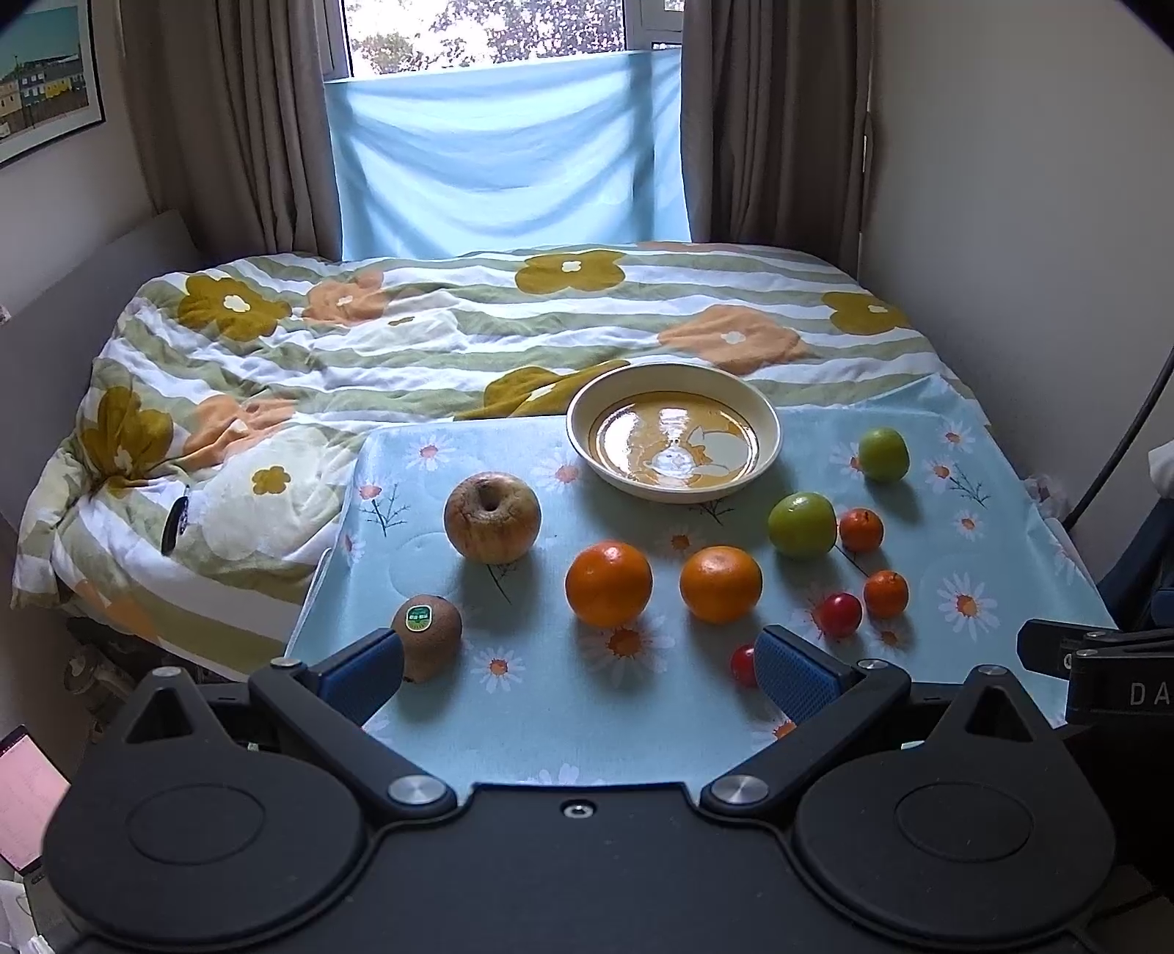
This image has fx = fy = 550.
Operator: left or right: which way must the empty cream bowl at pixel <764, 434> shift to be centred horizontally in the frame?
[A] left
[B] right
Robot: A
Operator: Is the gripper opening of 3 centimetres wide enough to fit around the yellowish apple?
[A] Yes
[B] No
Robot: B
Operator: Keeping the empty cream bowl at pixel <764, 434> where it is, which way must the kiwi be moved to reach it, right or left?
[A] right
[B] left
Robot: A
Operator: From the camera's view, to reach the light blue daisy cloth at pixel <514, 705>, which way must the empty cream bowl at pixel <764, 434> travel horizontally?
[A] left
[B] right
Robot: A
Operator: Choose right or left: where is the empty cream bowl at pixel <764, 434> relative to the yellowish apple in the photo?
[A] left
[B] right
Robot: B
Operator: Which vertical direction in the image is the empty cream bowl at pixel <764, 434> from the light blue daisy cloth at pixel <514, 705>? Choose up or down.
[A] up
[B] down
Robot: A
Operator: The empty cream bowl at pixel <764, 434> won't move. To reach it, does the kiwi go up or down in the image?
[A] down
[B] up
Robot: B
